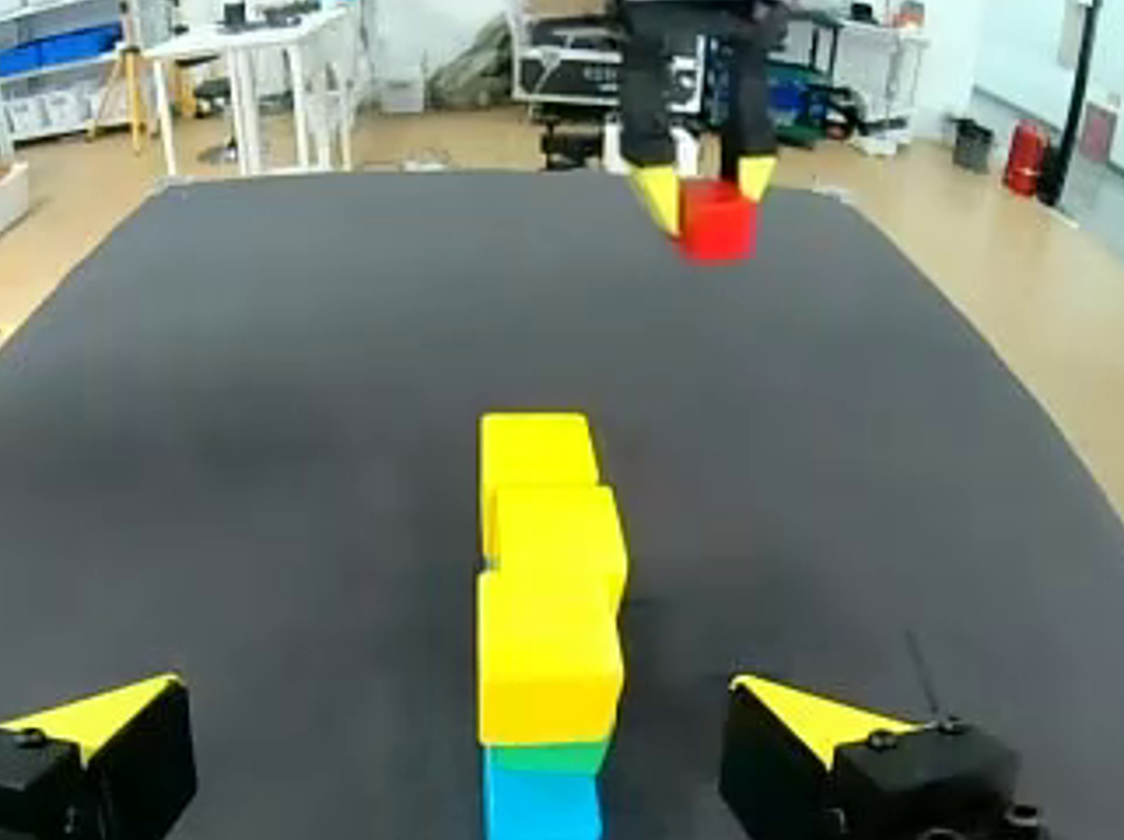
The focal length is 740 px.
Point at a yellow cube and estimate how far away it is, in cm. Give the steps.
Location: (551, 666)
Opposite edges: (477, 658), (621, 658)
Apparent span = 621 - 477 = 144 px
Real span ≈ 3.0 cm
Depth = focal length · real span / apparent span = 740 · 3.0 / 144 = 15.4 cm
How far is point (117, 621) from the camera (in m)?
0.256
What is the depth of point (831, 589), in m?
0.273
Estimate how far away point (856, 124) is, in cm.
371.8
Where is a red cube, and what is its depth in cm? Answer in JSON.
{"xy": [716, 211], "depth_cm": 31.3}
